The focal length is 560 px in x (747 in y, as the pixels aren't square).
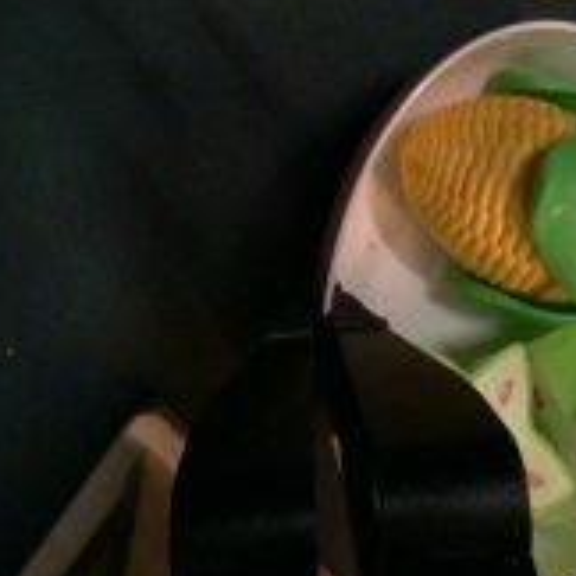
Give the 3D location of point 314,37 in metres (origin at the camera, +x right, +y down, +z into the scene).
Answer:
(0.008, -0.058, 0.169)

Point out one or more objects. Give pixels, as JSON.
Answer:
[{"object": "pan", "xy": [400, 279]}, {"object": "yellow toy corn cob", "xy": [485, 190]}]

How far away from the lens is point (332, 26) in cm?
16.8

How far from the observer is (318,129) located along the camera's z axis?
0.175 m

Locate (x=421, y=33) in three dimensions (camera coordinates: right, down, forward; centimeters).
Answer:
(4.2, -6.0, 17.1)

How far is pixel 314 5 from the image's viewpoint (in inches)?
6.56

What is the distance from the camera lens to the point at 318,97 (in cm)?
17.2

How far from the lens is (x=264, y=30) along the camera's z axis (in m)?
0.167

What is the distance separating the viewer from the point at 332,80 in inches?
6.76

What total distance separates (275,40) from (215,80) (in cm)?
2.1

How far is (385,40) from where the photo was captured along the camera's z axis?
0.558 ft

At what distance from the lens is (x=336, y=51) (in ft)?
0.557

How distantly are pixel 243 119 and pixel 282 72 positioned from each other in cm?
1.6
